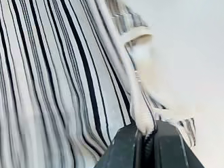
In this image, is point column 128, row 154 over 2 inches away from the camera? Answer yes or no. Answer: yes
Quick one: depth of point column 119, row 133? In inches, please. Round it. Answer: 3 inches
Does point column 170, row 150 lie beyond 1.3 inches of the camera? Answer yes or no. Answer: yes
